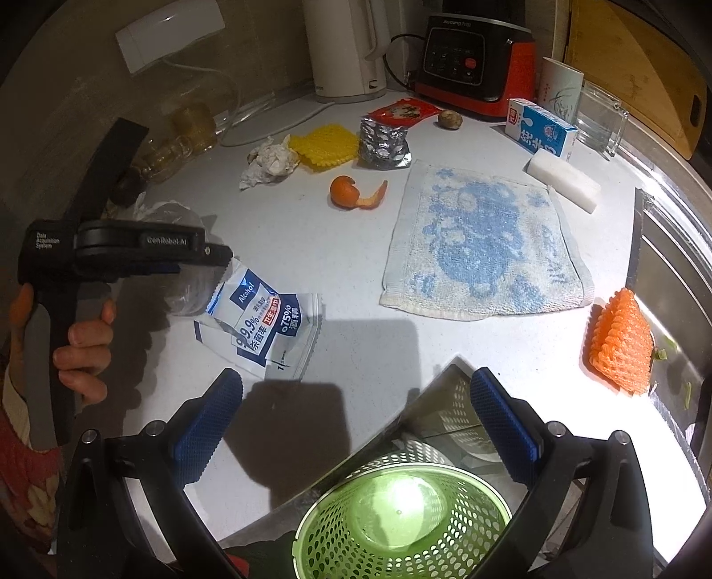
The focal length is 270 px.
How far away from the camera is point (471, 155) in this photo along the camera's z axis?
29.4 centimetres

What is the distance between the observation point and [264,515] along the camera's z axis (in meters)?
0.126

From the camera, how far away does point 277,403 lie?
0.550 feet

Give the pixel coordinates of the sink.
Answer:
(668,276)

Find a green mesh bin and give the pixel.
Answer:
(401, 517)

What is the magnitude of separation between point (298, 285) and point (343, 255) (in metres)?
0.045

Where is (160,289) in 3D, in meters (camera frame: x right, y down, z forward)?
(-0.206, -0.004, 0.237)

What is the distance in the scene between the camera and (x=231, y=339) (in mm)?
184

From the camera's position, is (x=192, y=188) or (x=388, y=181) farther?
(x=192, y=188)

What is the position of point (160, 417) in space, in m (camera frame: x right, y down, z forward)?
(-0.158, 0.100, 0.165)

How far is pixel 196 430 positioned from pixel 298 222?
219 mm

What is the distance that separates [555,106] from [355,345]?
539mm

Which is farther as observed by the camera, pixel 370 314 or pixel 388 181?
pixel 388 181

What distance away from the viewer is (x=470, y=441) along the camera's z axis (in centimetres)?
14.1

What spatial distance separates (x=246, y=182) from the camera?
0.991 feet

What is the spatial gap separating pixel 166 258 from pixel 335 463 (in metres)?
0.160

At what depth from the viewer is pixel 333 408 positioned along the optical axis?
0.163 meters

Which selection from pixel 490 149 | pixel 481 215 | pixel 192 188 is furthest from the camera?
pixel 192 188

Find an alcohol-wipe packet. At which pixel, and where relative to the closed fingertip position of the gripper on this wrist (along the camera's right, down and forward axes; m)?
[263,325], offset (-0.067, -0.014, 0.058)

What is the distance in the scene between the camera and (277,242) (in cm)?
24.5

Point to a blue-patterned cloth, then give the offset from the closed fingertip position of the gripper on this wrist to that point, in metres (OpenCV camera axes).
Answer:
(485,241), offset (0.113, -0.082, 0.089)
